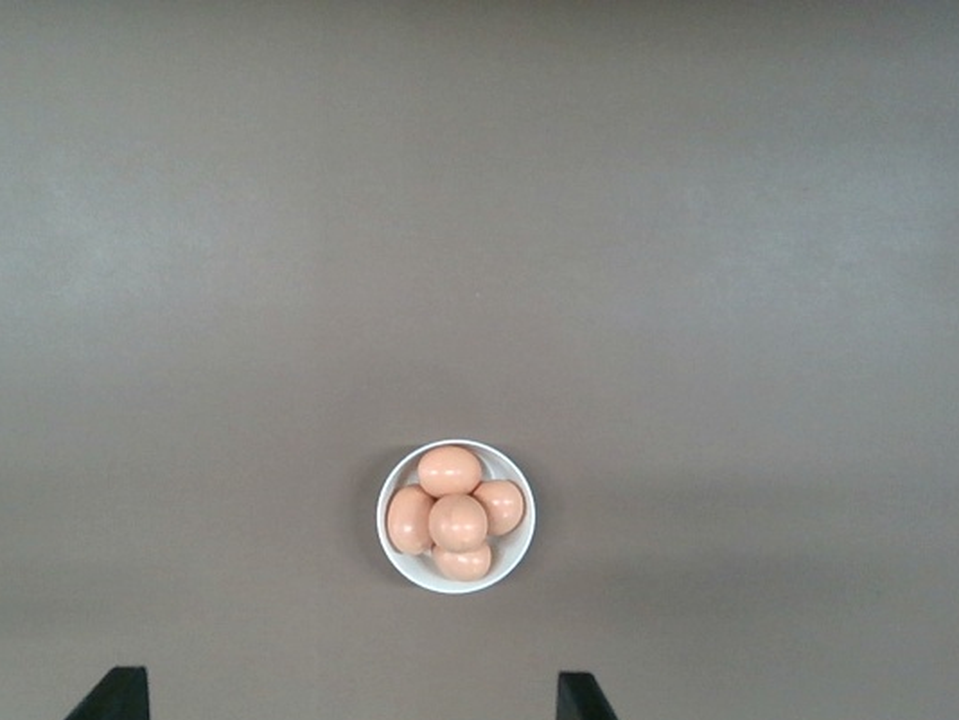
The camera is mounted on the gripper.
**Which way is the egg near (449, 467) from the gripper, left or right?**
Right, judging by the image.

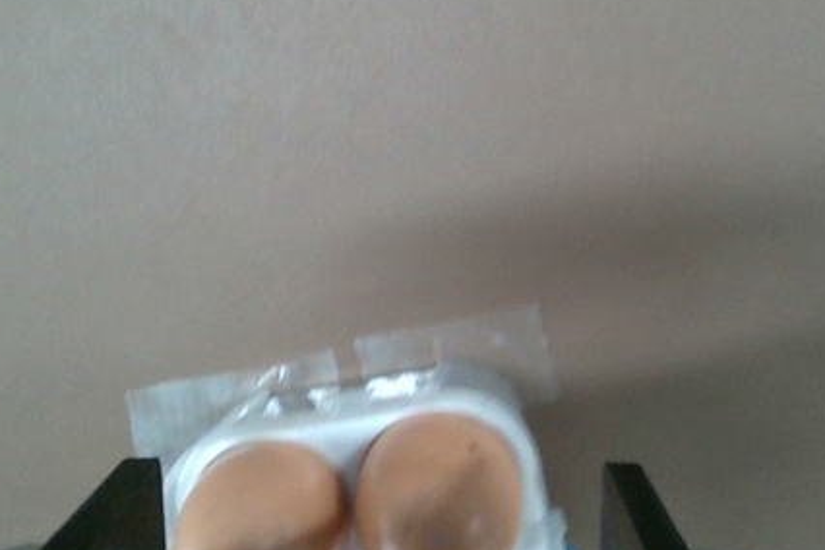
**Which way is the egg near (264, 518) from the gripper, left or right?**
Left, judging by the image.

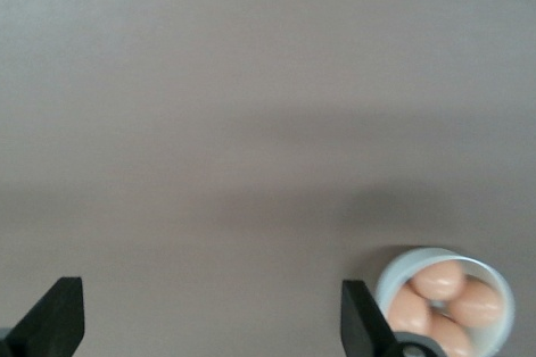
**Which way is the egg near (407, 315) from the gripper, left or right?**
Right, judging by the image.

